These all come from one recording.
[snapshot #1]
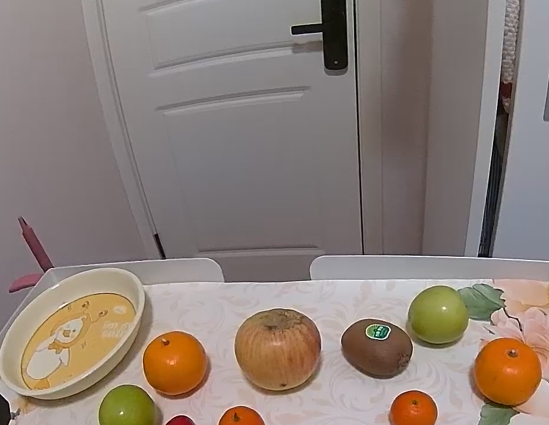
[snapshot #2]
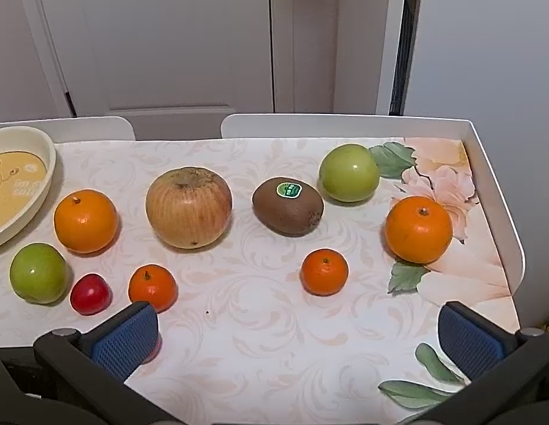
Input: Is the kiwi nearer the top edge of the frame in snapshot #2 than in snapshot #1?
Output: Yes
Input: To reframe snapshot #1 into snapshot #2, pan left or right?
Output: Right
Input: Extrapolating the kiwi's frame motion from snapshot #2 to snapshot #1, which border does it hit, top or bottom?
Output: Bottom
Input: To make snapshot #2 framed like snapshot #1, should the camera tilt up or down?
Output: Up
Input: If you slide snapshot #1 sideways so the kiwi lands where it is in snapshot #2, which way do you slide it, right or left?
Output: Left
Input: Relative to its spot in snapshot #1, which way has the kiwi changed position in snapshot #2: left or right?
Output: Left
